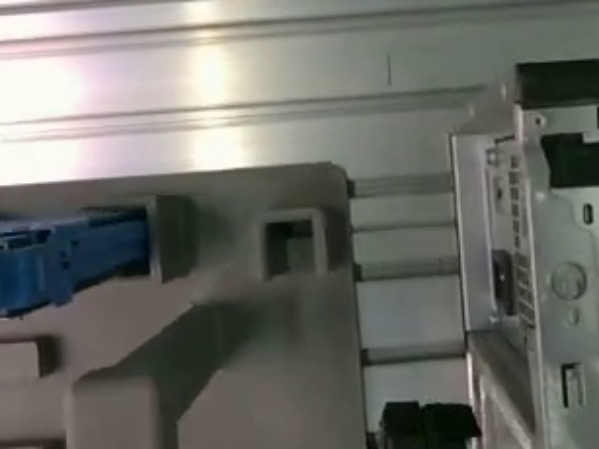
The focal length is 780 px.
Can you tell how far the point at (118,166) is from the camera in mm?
382 millimetres
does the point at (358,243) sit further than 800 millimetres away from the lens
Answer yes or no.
no
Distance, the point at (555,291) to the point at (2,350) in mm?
268 millimetres
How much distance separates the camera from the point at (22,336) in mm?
379 millimetres
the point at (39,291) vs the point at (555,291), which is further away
the point at (39,291)
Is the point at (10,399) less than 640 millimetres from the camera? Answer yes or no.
yes
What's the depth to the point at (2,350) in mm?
372 millimetres
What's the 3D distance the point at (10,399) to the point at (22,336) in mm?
29 millimetres
